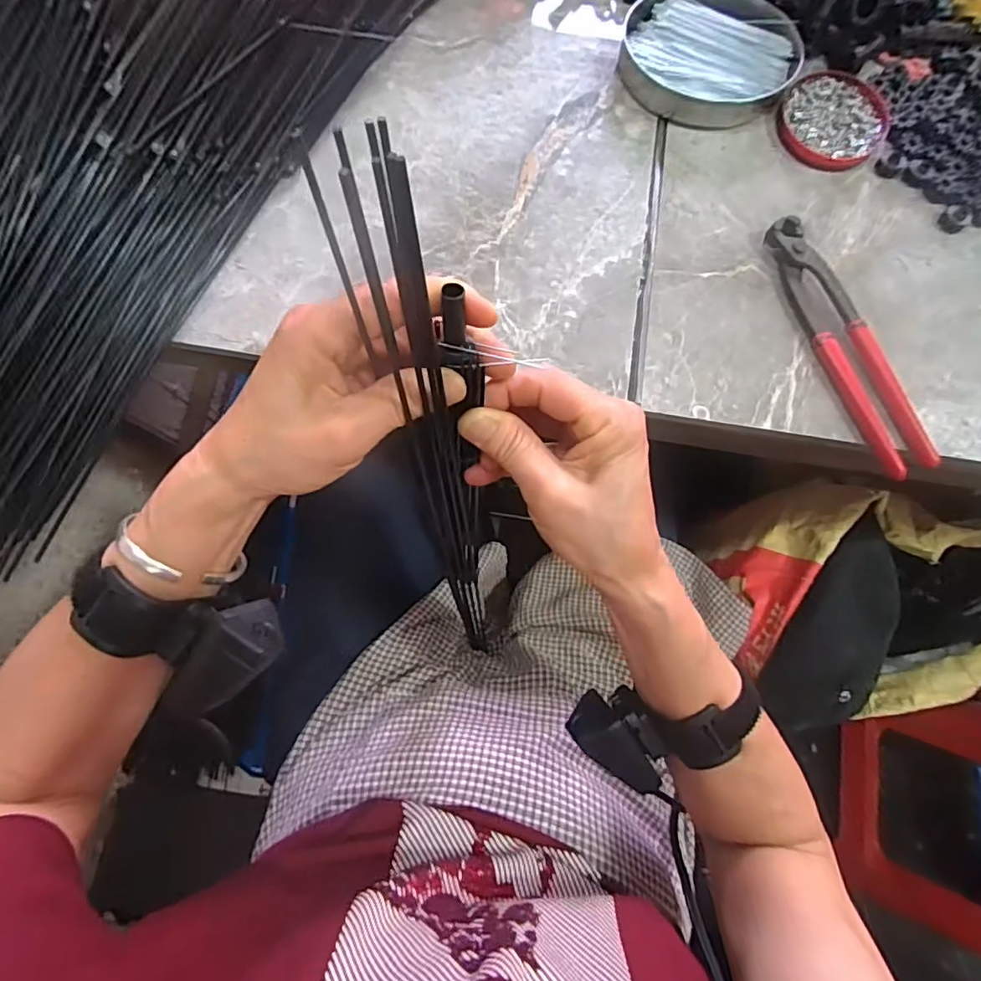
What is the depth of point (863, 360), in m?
0.38
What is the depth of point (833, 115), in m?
0.43
